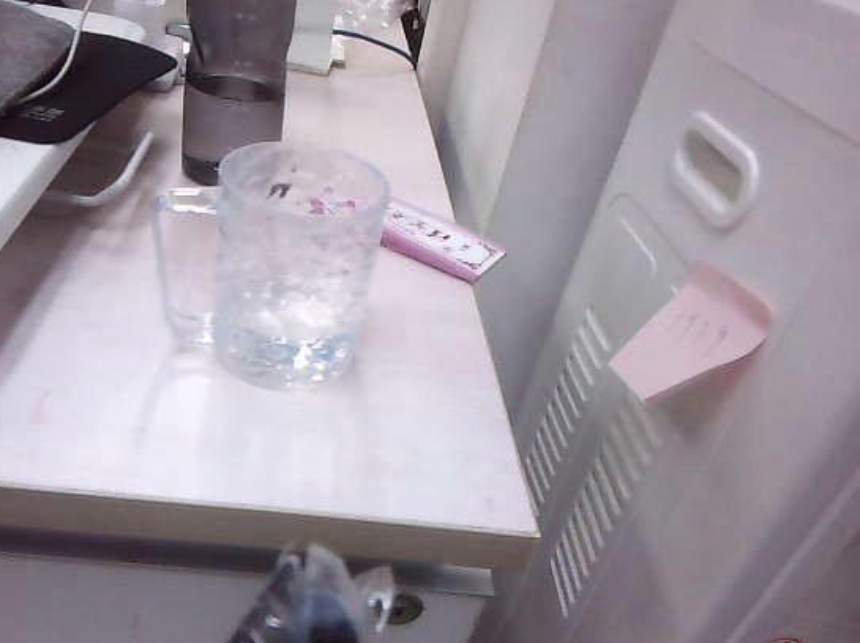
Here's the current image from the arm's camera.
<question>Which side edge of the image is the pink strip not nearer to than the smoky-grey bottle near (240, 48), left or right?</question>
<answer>left</answer>
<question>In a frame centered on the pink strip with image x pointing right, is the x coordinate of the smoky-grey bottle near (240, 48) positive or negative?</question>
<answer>negative</answer>
